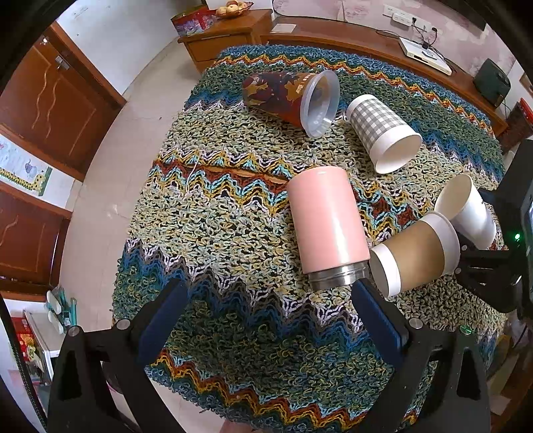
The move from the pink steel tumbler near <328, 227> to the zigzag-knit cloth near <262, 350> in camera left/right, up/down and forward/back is 5 cm left, 14 cm down and 4 cm forward.
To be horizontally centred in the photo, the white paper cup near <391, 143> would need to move left.
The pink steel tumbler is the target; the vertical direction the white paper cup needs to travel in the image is down.
